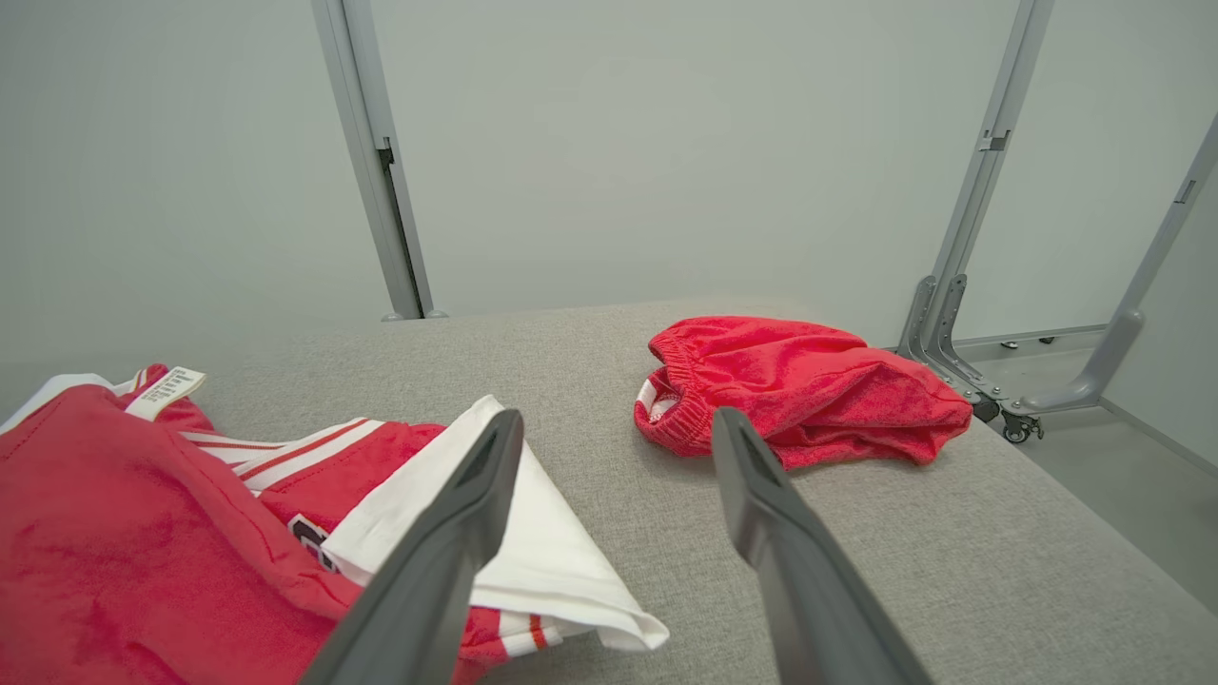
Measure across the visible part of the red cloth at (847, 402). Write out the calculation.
Physical span ≈ 18.3 cm
Edge pixels: (649, 377), (970, 418)
Span in pixels = √((970 - 649)² + (418 - 377)²) = 324 px
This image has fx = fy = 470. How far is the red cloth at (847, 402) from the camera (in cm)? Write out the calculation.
Distance = focal length · physical span / span in pixels = 470 · 18.3 / 324 = 26.5 cm
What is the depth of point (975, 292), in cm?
97.3
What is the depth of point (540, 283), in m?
0.797
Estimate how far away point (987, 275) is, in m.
0.954
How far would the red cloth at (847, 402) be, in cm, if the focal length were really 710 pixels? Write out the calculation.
Distance = focal length · physical span / span in pixels = 710 · 18.3 / 324 = 40.1 cm
